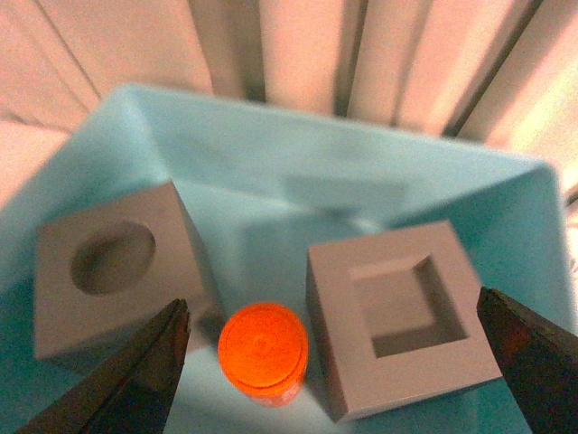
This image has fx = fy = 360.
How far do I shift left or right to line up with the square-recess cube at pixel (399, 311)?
Maybe 5.2cm right.

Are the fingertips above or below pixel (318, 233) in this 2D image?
In the 2D image, the fingertips are below pixel (318, 233).

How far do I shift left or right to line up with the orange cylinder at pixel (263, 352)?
Maybe 2.1cm left.

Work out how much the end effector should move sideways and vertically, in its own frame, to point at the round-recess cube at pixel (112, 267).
Go 11.7cm left and 6.5cm down.

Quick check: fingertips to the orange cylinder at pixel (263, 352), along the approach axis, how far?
Looks like 4.6cm.

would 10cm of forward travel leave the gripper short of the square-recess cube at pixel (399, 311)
No

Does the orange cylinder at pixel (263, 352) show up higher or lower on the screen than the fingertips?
In the photo, the orange cylinder at pixel (263, 352) appears lower than the fingertips.

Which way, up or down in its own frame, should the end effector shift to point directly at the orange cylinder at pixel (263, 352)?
Move down.

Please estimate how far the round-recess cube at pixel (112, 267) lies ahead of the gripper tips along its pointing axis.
10.0cm in the pointing direction.

